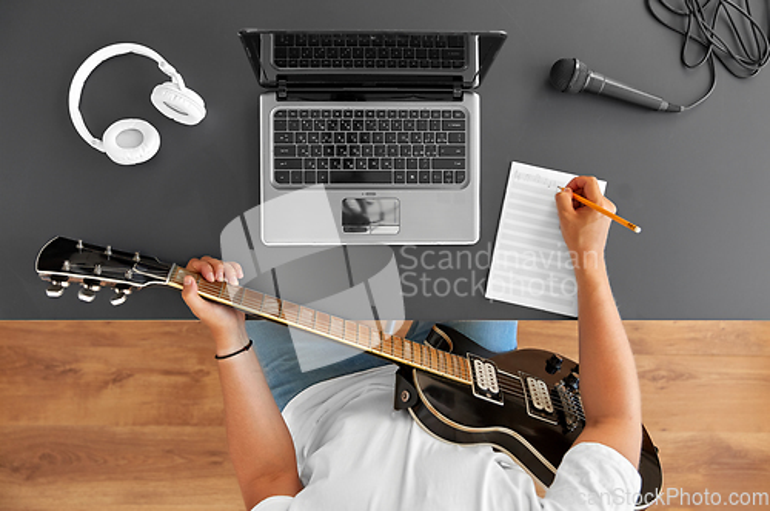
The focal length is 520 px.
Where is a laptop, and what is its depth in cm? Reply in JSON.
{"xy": [368, 134], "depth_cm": 79.7}
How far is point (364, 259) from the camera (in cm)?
82.1
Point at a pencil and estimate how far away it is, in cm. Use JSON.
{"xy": [605, 213], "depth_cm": 76.5}
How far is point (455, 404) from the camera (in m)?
0.803
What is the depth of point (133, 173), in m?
0.812
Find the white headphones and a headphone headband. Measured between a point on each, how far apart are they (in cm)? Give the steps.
White headphones: at (136, 130), depth ≈ 77.9 cm
Headphone headband: at (93, 65), depth ≈ 77.8 cm
Gap across the image ≈ 11.6 cm
Depth gap = 77.9 - 77.8 = 0.1 cm
Distance = √(gap across the image² + depth gap²) = √(11.6² + 0.1²) = 11.6 cm
